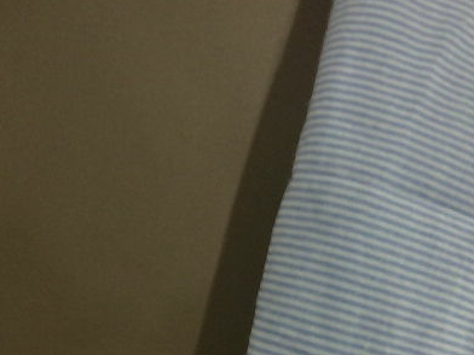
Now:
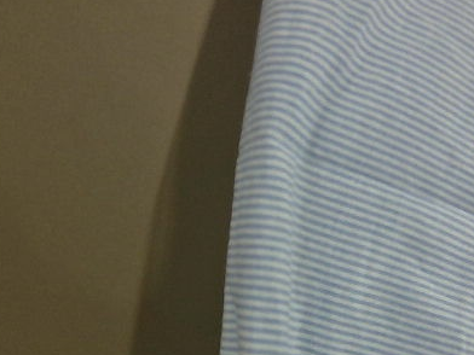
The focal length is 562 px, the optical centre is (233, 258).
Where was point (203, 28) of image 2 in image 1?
[275, 54]
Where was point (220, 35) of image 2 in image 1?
[292, 61]
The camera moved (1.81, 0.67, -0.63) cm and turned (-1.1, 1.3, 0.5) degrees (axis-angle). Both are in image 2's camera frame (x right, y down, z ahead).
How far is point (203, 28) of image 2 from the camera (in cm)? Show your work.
Match in image 1: (275, 54)
Lens distortion: small
Without the rotation = (275, 54) rotated by (1.1, -1.3, -0.5) degrees = (261, 42)
Parallax in x = 261 - 203 = 58 px
Pixels from centre = 261 - 233 = 28 px
Depth = (focal length * move right - pixels from centre * move ahead) / parallax = (562 * 1.81 - 28 * (-0.63)) / 58 = (1017.22 - (-17.64)) / 58 = 1034.86 / 58 = 17.8 cm
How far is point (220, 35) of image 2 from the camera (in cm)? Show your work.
Match in image 1: (292, 61)
Lens distortion: small
Without the rotation = (292, 61) rotated by (1.1, -1.3, -0.5) degrees = (278, 49)
Parallax in x = 278 - 220 = 58 px
Pixels from centre = 278 - 233 = 45 px
Depth = (focal length * move right - pixels from centre * move ahead) / parallax = (562 * 1.81 - 45 * (-0.63)) / 58 = (1017.22 - (-28.35)) / 58 = 1045.57 / 58 = 18.0 cm
